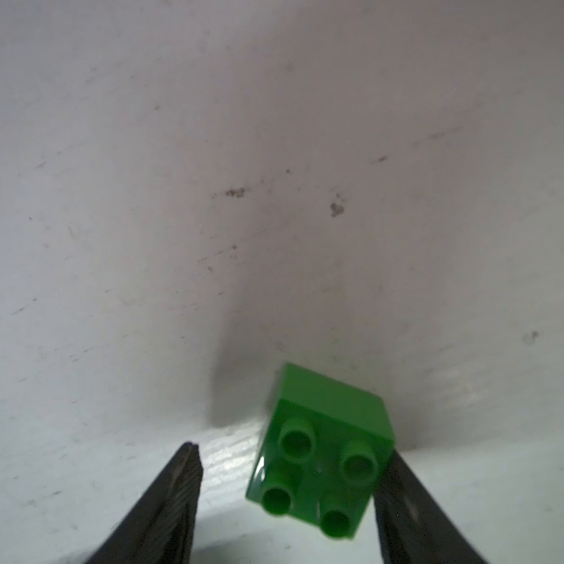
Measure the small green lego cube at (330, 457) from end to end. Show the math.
True span ≈ 3.0 cm
Endpoints: (265, 433), (380, 476)
Span in pixels = √((380 − 265)² + (476 − 433)²) = 123 px
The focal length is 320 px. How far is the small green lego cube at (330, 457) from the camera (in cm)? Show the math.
Depth = focal length × true span ÷ span in pixels = 320 × 3.0 ÷ 123 = 7.8 cm
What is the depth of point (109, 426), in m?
0.109
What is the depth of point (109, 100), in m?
0.089
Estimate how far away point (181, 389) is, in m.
0.105
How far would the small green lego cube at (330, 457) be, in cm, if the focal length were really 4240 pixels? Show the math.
Depth = focal length × true span ÷ span in pixels = 4240 × 3.0 ÷ 123 = 103.4 cm
